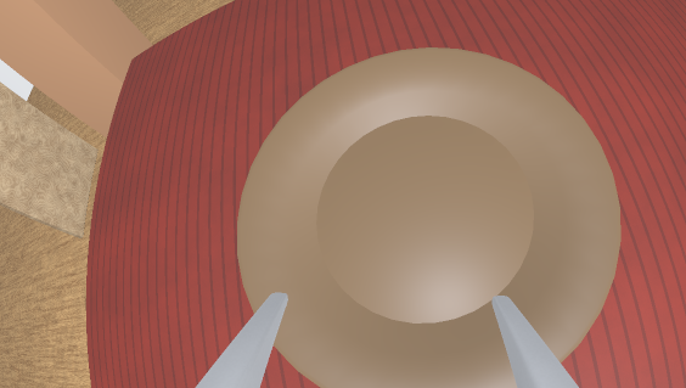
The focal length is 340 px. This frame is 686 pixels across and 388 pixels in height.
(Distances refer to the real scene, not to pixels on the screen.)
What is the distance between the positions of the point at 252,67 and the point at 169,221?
165mm

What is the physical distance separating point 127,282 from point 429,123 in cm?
29.7

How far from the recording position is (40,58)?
1.012 metres

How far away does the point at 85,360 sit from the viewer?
4.090ft

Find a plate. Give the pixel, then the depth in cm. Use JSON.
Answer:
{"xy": [427, 228], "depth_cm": 20.3}

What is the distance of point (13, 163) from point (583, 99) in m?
2.065

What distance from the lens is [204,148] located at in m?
0.296

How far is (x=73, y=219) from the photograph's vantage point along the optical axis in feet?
4.903

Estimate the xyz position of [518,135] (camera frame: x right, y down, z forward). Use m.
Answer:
(0.114, -0.040, 0.202)

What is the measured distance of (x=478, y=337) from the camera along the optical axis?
0.165m

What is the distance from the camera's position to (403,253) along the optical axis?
201 millimetres

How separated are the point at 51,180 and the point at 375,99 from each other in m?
1.969

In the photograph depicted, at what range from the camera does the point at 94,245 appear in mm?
310

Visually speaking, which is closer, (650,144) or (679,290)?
(679,290)

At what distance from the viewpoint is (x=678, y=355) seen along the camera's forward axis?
120mm

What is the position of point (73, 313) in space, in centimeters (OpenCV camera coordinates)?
(-147.6, 58.8, 138.0)
